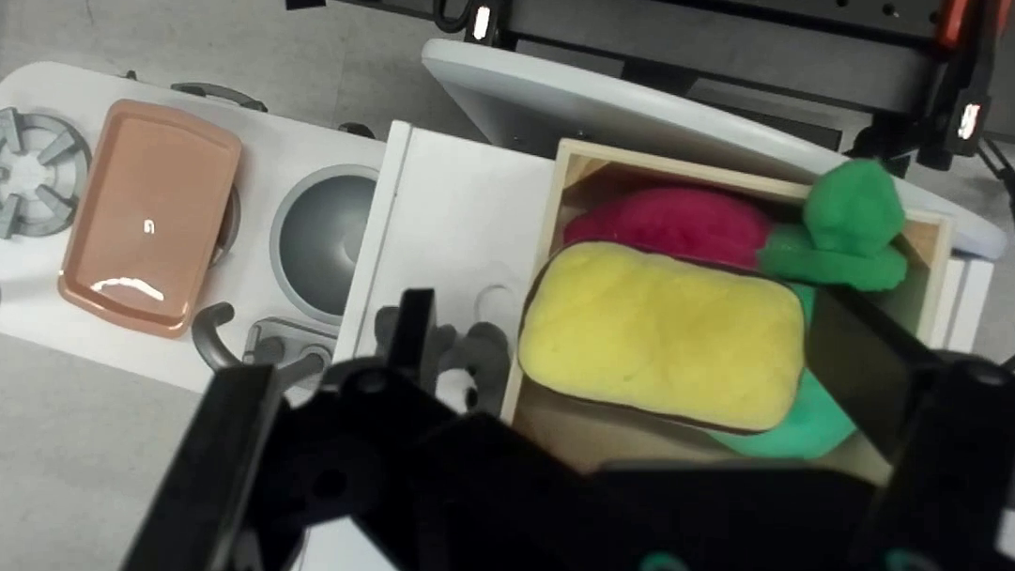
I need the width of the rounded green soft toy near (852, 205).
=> Approximately 2.7 cm.
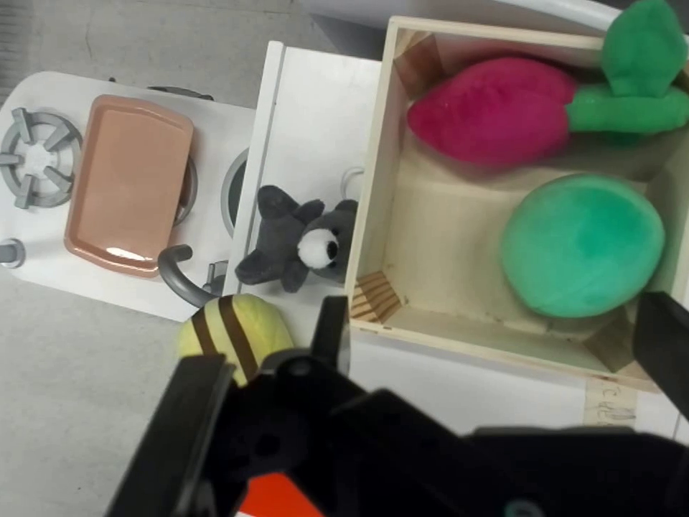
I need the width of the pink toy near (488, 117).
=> Approximately 4.4 cm.
